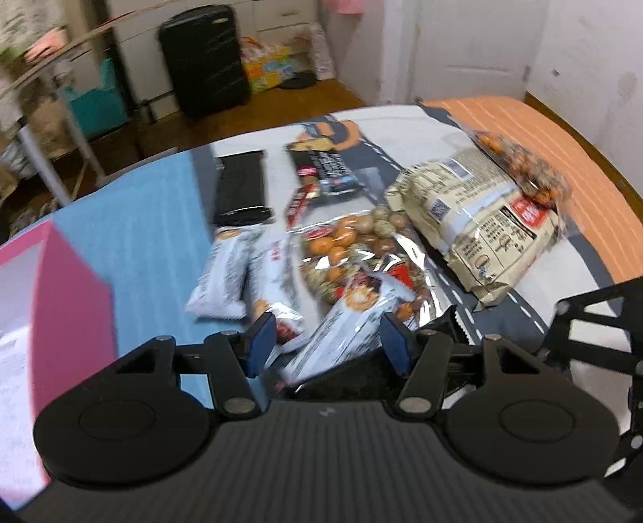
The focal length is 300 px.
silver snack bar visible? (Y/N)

Y

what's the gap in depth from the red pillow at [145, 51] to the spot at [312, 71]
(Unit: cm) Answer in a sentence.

This image doesn't seem to have a red pillow in it.

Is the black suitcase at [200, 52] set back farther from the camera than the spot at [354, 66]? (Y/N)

N

